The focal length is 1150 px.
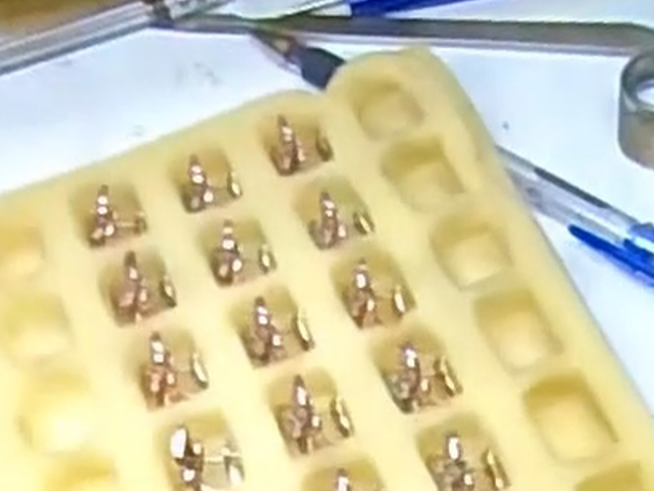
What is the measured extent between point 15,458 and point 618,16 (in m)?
0.208

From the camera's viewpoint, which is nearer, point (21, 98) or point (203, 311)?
point (203, 311)

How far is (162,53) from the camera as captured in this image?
343 mm

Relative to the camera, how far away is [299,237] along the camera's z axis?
0.279 meters

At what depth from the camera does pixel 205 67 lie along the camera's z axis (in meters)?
0.339

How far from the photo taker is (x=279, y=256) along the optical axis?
27.7 centimetres

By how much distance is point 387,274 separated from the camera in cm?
27.2

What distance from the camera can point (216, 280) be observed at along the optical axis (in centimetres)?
27.5

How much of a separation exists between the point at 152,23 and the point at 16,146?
0.178 ft

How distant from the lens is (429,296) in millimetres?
266

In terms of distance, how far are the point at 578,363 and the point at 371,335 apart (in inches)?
1.86

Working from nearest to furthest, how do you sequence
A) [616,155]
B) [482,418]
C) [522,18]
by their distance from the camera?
[482,418] → [616,155] → [522,18]

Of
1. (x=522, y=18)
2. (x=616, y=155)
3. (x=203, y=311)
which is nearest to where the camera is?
(x=203, y=311)

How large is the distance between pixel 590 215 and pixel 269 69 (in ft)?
0.347

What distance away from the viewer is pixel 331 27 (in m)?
0.341

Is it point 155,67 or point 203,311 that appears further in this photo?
point 155,67

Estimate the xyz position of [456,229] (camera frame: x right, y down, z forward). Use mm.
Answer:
(31, -4, 274)

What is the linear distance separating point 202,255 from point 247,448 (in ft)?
0.175

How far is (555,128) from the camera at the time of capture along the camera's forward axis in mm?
310

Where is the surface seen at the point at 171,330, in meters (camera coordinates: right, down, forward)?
(-0.036, 0.020, 0.267)

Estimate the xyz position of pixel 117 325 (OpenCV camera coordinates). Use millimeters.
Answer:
(-48, 19, 270)

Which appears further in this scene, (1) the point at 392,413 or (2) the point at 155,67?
(2) the point at 155,67

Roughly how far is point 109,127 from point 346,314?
10.8 cm
